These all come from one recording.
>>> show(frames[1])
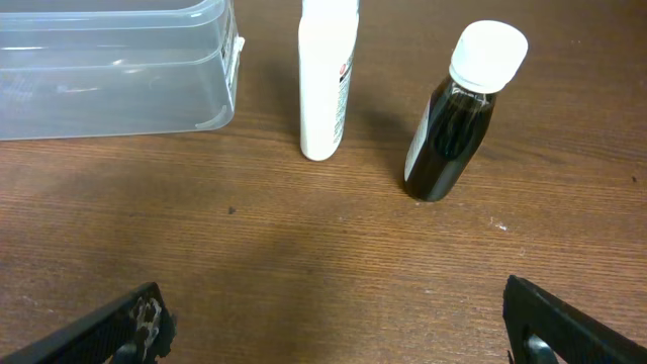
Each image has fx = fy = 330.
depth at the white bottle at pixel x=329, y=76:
18.4 centimetres
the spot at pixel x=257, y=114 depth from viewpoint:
27.6 centimetres
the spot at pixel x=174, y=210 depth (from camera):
22.2 centimetres
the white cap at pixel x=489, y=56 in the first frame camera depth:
14.9 centimetres
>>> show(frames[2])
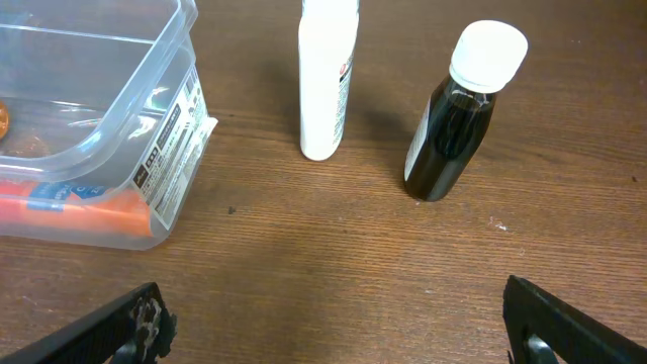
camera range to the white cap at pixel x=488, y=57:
14.9 centimetres
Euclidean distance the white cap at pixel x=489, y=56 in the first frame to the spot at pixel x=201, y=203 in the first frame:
19.1 centimetres
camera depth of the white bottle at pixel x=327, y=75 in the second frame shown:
18.3 centimetres
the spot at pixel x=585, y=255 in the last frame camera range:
21.2 centimetres
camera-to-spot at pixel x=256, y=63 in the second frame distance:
31.4 centimetres
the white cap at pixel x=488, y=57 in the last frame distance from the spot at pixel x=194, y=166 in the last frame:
19.2 centimetres
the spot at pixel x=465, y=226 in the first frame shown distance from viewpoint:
22.2 centimetres
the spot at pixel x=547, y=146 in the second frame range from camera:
26.5 centimetres
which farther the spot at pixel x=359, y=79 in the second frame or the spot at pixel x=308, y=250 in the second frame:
the spot at pixel x=359, y=79 in the second frame
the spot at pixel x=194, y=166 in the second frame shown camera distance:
23.3 centimetres
